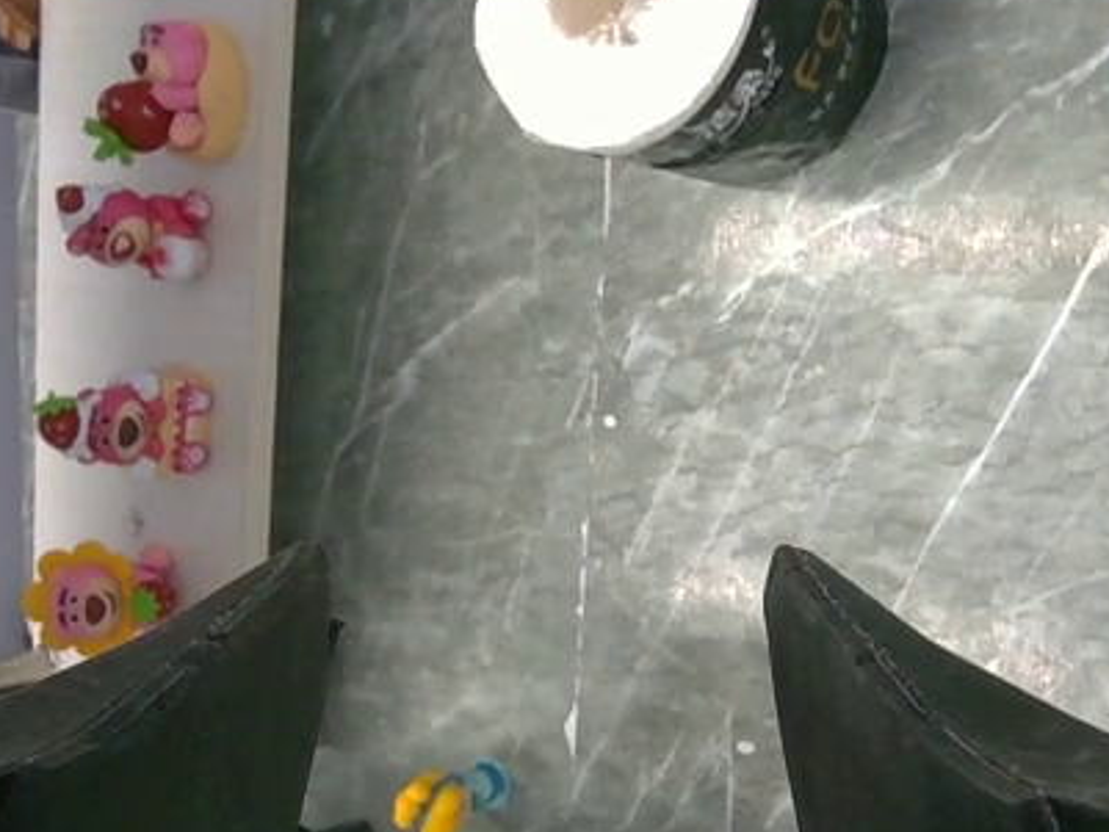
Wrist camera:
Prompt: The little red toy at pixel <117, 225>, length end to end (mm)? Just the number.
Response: 58

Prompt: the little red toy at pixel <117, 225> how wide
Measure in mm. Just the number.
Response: 32

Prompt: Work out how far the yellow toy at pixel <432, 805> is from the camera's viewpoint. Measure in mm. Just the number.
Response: 481

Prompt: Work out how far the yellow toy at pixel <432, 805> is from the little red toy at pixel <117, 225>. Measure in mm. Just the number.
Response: 292

